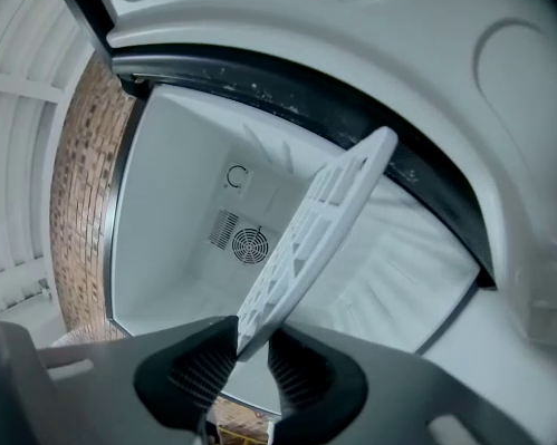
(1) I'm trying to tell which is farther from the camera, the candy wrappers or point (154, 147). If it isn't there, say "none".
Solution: none
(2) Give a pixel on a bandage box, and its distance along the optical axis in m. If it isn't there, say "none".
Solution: none
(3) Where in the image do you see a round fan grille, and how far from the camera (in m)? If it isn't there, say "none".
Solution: (251, 248), 0.351 m
